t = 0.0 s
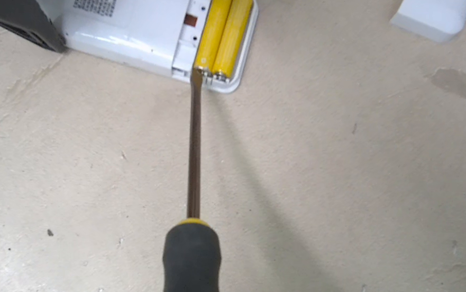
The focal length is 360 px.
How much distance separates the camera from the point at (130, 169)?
7.4 inches

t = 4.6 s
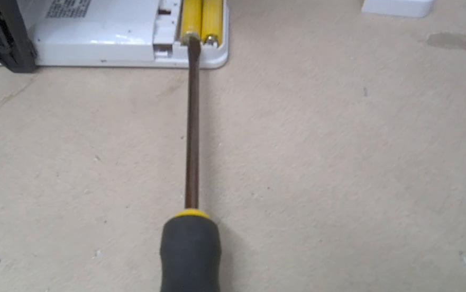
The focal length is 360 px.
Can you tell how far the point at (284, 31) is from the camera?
8.3 inches

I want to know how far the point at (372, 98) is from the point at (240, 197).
3.2 inches

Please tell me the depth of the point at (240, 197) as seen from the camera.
5.5 inches

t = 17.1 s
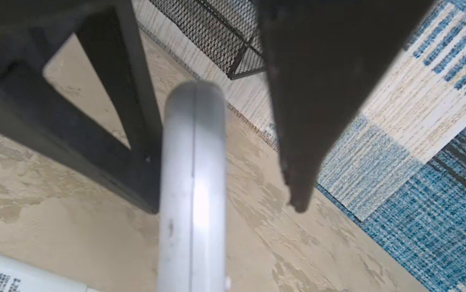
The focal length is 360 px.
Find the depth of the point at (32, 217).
9.7 inches

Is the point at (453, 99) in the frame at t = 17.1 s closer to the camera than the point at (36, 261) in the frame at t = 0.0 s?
No

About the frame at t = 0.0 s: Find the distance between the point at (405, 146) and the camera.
8.3 inches

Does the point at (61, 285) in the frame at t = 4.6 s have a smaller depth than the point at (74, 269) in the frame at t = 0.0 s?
Yes

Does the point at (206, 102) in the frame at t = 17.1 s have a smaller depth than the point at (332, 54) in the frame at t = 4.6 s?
Yes

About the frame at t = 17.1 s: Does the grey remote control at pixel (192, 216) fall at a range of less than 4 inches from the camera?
Yes

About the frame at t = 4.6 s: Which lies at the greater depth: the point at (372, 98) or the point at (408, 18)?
The point at (408, 18)

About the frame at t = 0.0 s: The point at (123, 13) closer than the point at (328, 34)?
Yes

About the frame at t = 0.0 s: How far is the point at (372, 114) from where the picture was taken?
8.4 inches

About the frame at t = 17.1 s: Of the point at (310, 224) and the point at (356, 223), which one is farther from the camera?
The point at (356, 223)

